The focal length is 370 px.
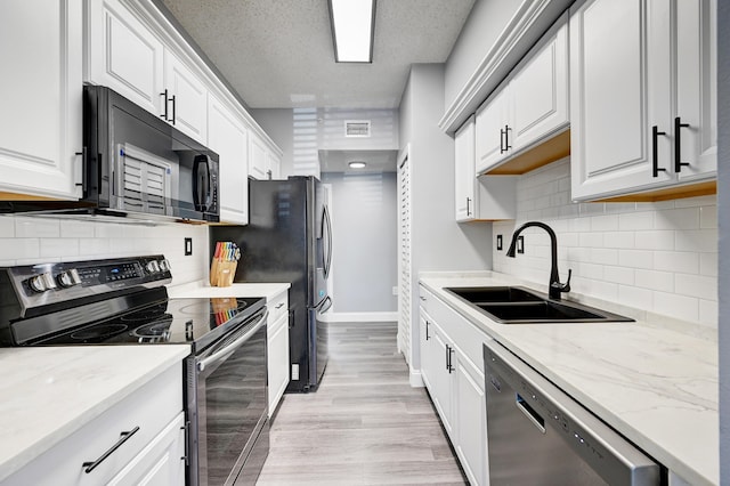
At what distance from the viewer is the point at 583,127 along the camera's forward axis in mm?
1315

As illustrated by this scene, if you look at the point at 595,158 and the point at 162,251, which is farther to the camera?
the point at 162,251

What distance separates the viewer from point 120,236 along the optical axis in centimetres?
180

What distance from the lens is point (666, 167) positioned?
97 cm

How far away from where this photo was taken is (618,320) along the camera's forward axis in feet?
4.60

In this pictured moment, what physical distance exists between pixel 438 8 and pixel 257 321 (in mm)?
2254

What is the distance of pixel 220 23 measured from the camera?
2.54 metres

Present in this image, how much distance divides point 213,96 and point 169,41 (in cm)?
53

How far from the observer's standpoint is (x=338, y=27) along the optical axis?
2512mm

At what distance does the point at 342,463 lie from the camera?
2.02m

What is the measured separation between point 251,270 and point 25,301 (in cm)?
171

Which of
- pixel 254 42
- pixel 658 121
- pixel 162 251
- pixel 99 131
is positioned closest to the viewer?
pixel 658 121

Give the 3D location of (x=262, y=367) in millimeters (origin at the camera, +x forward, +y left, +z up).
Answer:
(1983, 544, -666)

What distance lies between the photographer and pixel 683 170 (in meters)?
0.92

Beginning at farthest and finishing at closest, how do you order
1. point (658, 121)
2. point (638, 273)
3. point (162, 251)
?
point (162, 251)
point (638, 273)
point (658, 121)

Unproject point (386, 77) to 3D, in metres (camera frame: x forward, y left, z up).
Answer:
(3.34, -0.19, 1.49)

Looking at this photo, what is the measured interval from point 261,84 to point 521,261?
2.75 meters

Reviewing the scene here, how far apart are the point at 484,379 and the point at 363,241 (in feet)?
12.9

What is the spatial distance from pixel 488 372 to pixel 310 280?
180 centimetres

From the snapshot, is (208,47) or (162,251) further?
(208,47)

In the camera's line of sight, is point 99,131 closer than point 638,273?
Yes

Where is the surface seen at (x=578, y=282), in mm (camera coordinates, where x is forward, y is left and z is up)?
(1830, -1052, -194)

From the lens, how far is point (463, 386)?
175 centimetres
